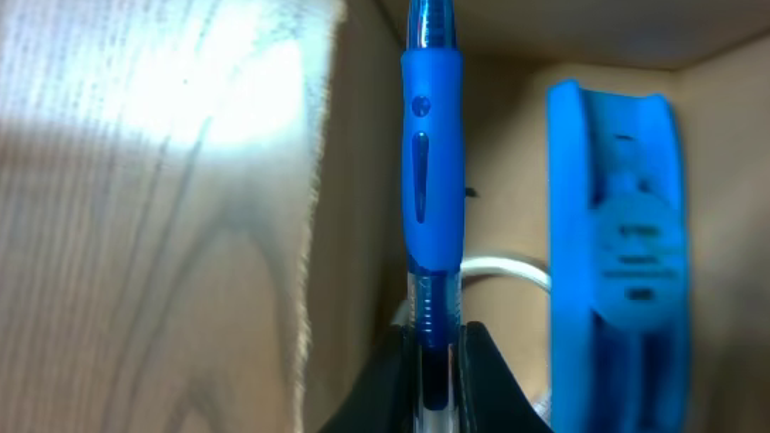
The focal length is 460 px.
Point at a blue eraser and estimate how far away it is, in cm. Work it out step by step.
Pixel: (620, 340)
Edges: (551, 264), (686, 262)
Apparent span = sqrt((686 - 551)^2 + (264 - 262)^2) = 135 px
Physical span ≈ 5.3 cm
Depth = focal length * physical span / apparent span = 460 * 5.3 / 135 = 18.1 cm
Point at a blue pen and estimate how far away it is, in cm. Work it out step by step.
Pixel: (432, 57)
Edges: (402, 180), (463, 180)
Apparent span = 463 - 402 = 61 px
Physical span ≈ 1.1 cm
Depth = focal length * physical span / apparent span = 460 * 1.1 / 61 = 8.3 cm
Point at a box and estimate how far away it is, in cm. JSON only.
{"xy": [756, 38], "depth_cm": 15.0}
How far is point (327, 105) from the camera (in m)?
0.125
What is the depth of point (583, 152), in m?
0.181
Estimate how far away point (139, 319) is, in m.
0.234
